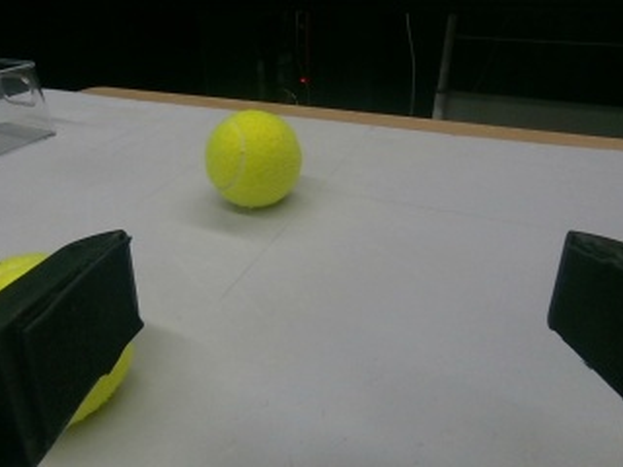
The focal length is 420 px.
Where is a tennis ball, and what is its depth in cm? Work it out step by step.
Position in the image: (254, 152)
Opposite edges: (254, 109), (254, 207)
Size in pixels = 207 - 109 = 98 px
True size ~ 6.3 cm
Depth = focal length * true size / size in pixels = 420 * 6.3 / 98 = 27.0 cm
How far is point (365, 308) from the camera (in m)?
0.22
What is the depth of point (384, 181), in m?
0.33
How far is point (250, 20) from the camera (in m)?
1.48
